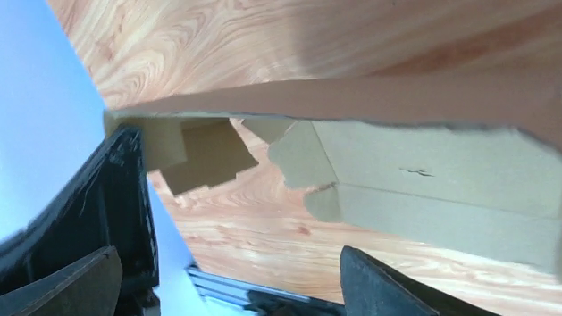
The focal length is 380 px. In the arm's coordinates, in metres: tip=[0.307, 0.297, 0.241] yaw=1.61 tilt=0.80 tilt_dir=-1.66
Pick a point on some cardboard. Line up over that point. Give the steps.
Cardboard: pixel (458, 162)
Spot straight below the gripper: (456, 73)
Error right in the image ~ 0.027 m
Error up in the image ~ -0.061 m
Image right, in the arm's axes = (cos(yaw), sin(yaw)) = (cos(1.61), sin(1.61)) = (-0.039, 0.999)
Image up, in the arm's axes = (-sin(yaw), cos(yaw)) = (-0.999, -0.039)
Move = error right * image right + error up * image up = 0.027 * (-0.039, 0.999) + (-0.061) * (-0.999, -0.039) = (0.060, 0.029) m
Goal = tip + move = (0.307, 0.297) + (0.060, 0.029) = (0.367, 0.326) m
Distance to move = sqrt(0.060**2 + 0.029**2) = 0.067 m
Lined up before the move (within 0.02 m)? 0.067 >= 0.02, so no
